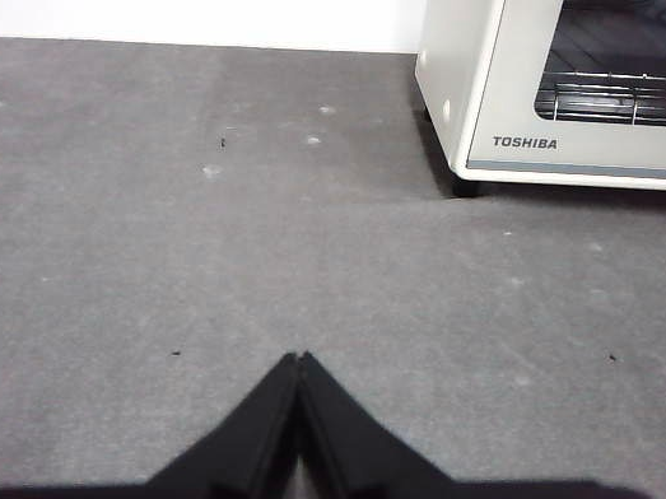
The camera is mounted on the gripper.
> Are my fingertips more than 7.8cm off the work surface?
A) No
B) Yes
B
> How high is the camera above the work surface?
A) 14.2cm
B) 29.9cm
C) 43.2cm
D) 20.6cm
D
